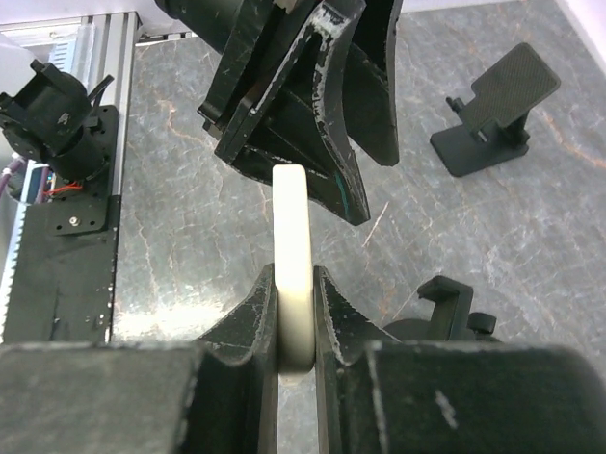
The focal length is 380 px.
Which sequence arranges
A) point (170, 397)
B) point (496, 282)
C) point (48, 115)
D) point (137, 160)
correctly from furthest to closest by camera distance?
1. point (137, 160)
2. point (496, 282)
3. point (48, 115)
4. point (170, 397)

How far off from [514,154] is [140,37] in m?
0.61

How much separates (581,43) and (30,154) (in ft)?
2.55

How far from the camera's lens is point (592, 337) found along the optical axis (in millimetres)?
394

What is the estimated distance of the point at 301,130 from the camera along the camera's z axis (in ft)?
0.56

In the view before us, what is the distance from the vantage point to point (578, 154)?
1.616 ft

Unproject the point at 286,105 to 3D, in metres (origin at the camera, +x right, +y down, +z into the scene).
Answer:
(-0.007, -0.053, 0.163)

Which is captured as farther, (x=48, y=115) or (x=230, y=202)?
(x=230, y=202)

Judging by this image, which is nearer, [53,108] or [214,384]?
[214,384]

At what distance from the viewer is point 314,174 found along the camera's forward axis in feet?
0.62

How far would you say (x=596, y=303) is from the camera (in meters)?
0.41

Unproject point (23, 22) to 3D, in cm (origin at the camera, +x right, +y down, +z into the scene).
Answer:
(-46.5, -34.1, 62.2)

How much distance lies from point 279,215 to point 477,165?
0.43m

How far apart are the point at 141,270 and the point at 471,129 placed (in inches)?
16.37

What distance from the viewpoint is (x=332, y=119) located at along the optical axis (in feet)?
0.50

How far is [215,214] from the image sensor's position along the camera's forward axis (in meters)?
0.47

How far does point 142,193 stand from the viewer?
48.1cm

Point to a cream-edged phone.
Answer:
(289,236)
